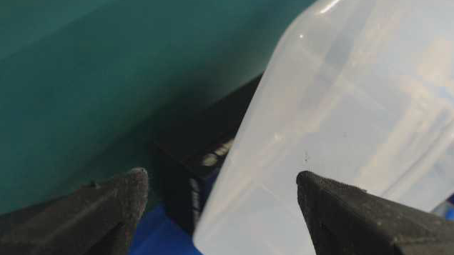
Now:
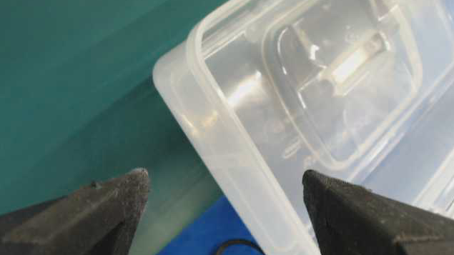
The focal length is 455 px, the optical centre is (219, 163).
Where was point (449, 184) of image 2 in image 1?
hidden
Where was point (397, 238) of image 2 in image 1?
on the gripper
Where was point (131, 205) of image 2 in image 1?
on the gripper
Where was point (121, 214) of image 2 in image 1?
on the gripper
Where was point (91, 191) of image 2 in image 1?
on the gripper
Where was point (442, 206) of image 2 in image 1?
hidden
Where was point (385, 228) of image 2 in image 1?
on the gripper
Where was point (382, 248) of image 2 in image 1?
on the gripper
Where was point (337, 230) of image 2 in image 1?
on the gripper
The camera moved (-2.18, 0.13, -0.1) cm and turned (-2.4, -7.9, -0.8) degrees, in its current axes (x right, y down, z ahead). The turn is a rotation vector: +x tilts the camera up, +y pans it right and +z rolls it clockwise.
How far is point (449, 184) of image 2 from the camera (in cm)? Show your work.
In image 1: hidden, so can't triangulate
Depth by eye: about 31.8 cm
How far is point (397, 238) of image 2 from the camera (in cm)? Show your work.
In image 1: it moves with the camera, so can't triangulate
Depth by eye: about 9.5 cm
